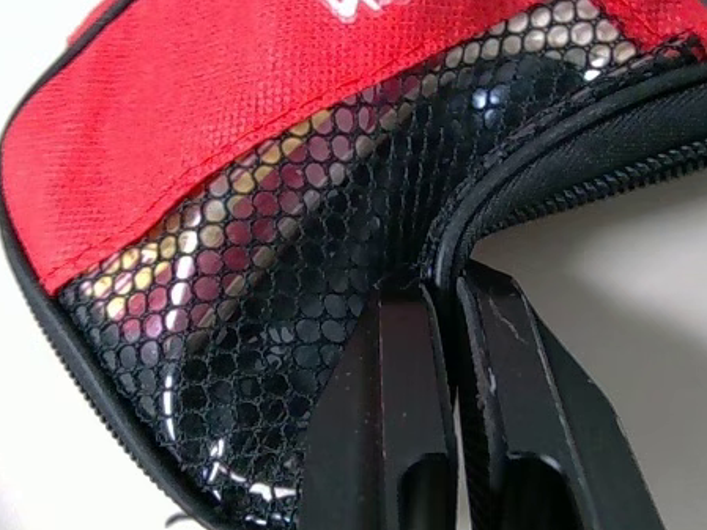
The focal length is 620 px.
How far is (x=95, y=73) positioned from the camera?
4.51 inches

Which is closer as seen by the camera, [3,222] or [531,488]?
[531,488]

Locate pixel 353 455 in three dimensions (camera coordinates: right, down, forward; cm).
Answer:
(0.0, 1.9, 6.2)

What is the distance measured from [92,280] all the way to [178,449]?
0.032 metres

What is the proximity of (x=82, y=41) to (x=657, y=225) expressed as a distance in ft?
0.360

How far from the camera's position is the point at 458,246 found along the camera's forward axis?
8.9 centimetres

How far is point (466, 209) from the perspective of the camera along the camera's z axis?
0.090 m

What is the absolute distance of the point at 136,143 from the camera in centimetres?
10.7

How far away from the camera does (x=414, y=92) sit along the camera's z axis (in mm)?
97

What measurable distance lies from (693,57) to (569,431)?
58 millimetres

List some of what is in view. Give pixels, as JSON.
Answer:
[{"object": "black mesh pocket", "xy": [288, 321]}]

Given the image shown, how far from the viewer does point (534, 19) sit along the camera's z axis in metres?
0.096

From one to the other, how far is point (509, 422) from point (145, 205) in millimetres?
69

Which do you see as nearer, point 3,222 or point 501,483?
point 501,483

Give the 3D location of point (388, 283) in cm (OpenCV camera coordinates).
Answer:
(0.5, 0.3, 9.2)

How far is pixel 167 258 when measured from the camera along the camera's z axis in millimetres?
102

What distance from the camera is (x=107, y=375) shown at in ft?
0.342

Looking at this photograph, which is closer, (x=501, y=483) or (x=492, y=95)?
(x=501, y=483)
